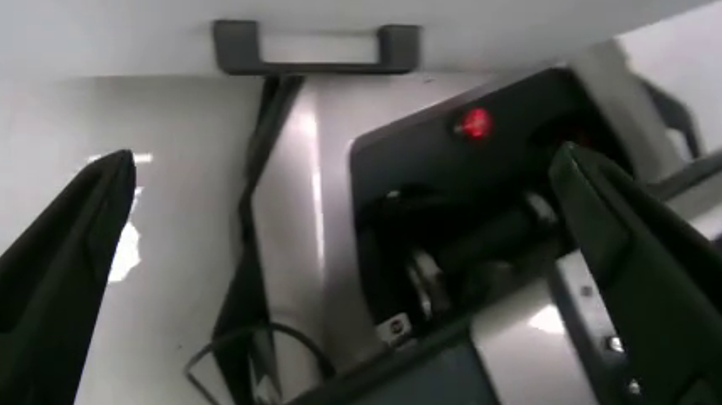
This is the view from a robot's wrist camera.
Please determine how far apart the spot at pixel column 507, row 110 and the spot at pixel column 399, row 125 are. Use centimetres. Leave out the unit.
Answer: 11.8
Let me know the depth of the spot at pixel column 492, row 88. Use centimetres. Leave out the unit.
Answer: 54.1
The spot at pixel column 238, row 44 vs the spot at pixel column 529, row 163: is the first one farther from the camera?
Answer: no
Between the spot at pixel column 238, row 44 and the spot at pixel column 492, row 88, how far is it (centimetres)? Leave out the unit.
Answer: 33.1
What is the Euclidean distance between the spot at pixel column 529, row 163 and the spot at pixel column 499, row 89 (centimetres)? Leave out the unit.
Answer: 8.4
